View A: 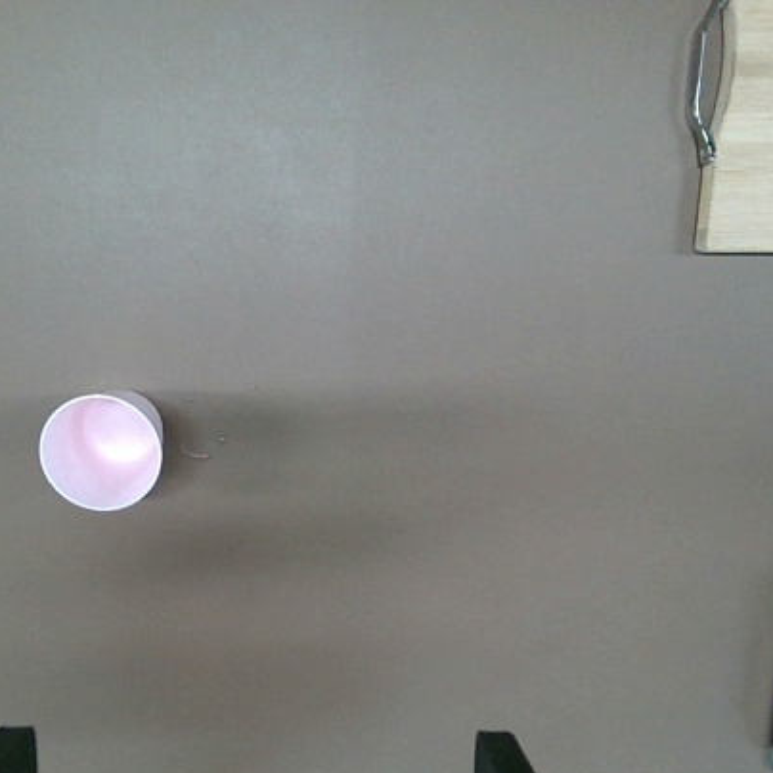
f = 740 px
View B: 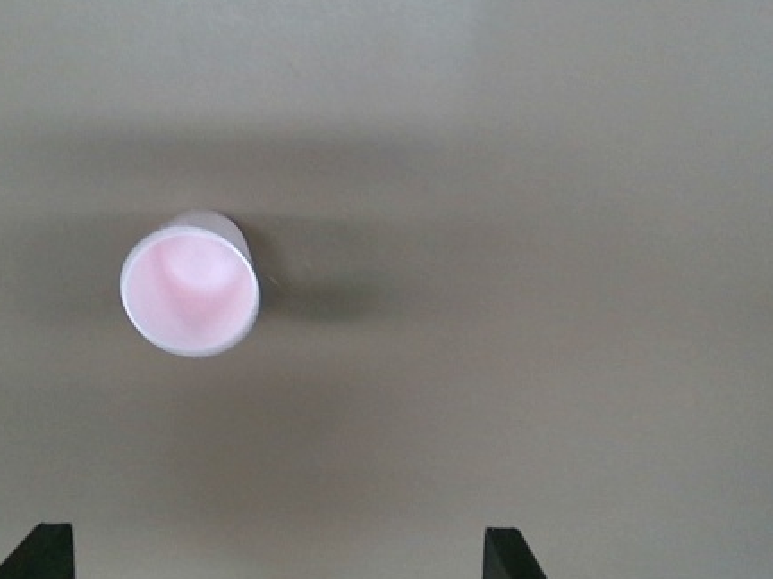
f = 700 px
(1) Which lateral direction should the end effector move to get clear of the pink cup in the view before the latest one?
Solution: right
